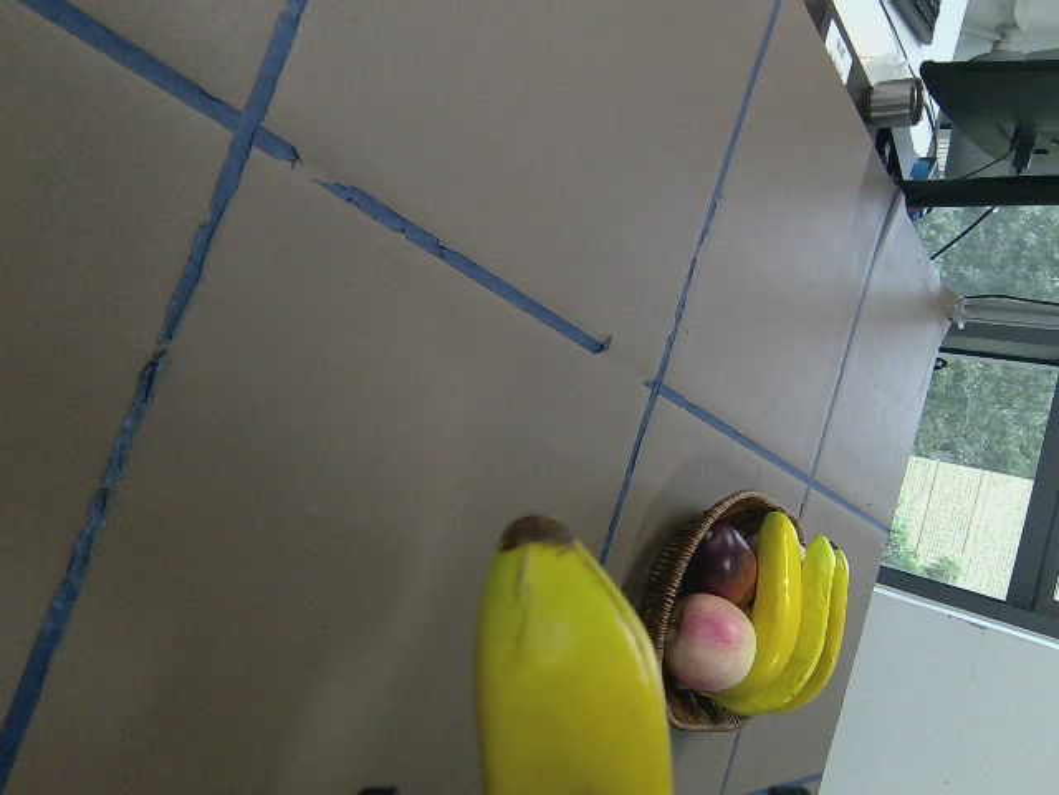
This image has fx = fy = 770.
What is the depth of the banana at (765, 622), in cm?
71.3
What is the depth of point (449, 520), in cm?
49.0
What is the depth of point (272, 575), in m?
0.400
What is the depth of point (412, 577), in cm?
47.5
